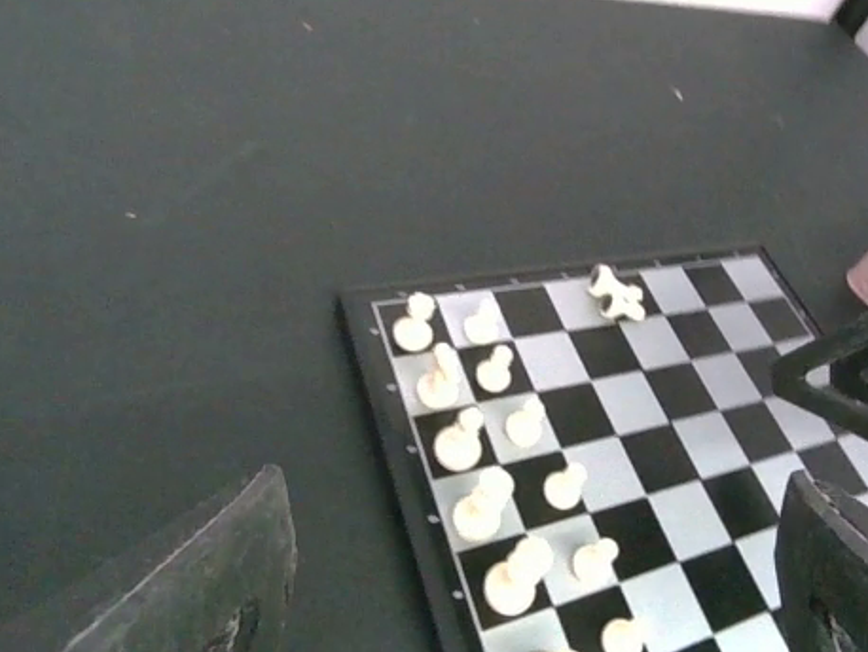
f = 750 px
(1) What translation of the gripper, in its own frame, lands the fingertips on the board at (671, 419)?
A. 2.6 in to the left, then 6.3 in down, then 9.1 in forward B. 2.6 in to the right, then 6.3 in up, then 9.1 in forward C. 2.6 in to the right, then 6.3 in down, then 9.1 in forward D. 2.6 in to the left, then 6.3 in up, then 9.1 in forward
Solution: C
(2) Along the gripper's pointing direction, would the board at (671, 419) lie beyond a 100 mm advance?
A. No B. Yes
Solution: B
